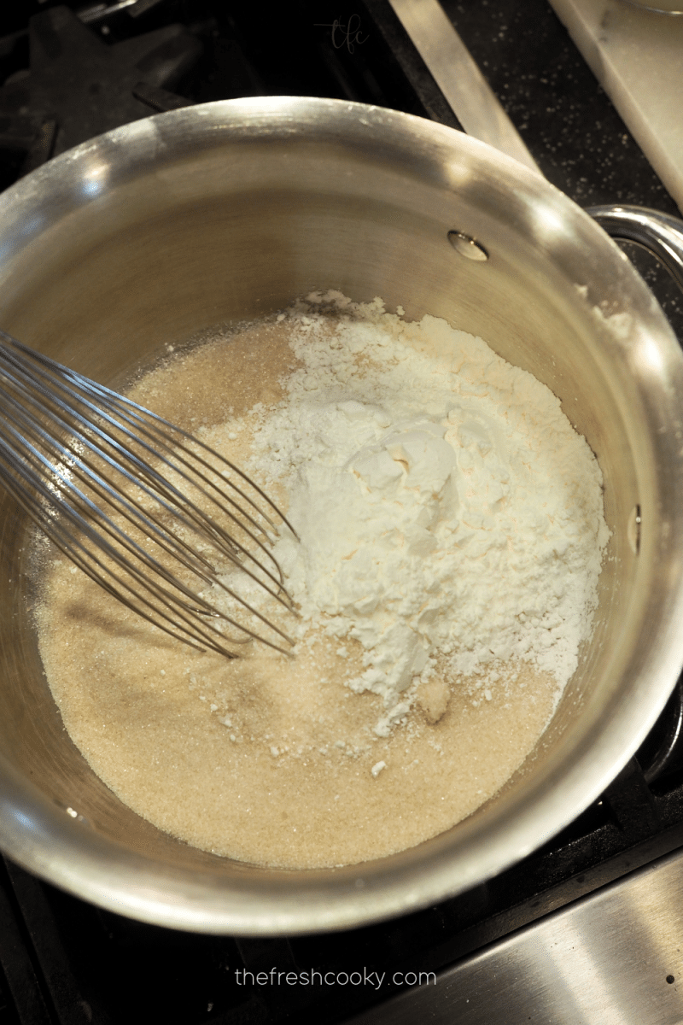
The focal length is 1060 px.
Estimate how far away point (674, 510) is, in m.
0.300
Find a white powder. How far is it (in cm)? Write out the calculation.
Location: (431, 501)
Opposite edges: (314, 295), (560, 686)
Size in the image = sqrt((560 - 314)^2 + (686 - 295)^2) = 462 px
Real size ≈ 15.0 cm
Depth = focal length * real size / size in the image = 1060 * 15.0 / 462 = 34.4 cm
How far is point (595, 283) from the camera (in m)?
0.317
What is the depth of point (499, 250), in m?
0.335
